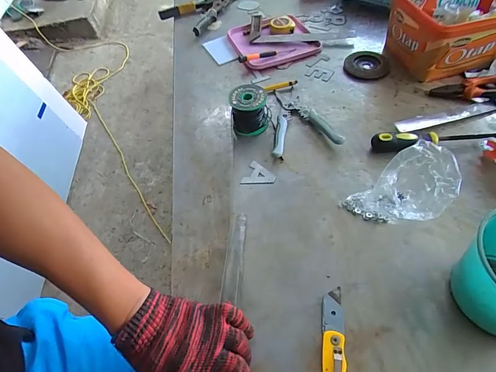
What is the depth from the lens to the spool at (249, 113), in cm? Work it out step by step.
Opposite edges: (249, 84), (249, 136)
True size across the line of sight ≈ 9.7 cm
Size in the image = 136 − 84 = 52 px
Focal length ≈ 320 px
Distance from the camera = focal length × true size ÷ size in the image = 320 × 9.7 ÷ 52 = 59.7 cm
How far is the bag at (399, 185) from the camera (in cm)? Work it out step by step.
Opposite edges: (365, 220), (446, 148)
True size across the line of sight ≈ 14.6 cm
Size in the image = √((446 − 365)² + (220 − 148)²) = 108 px
Distance from the camera = focal length × true size ÷ size in the image = 320 × 14.6 ÷ 108 = 43.3 cm
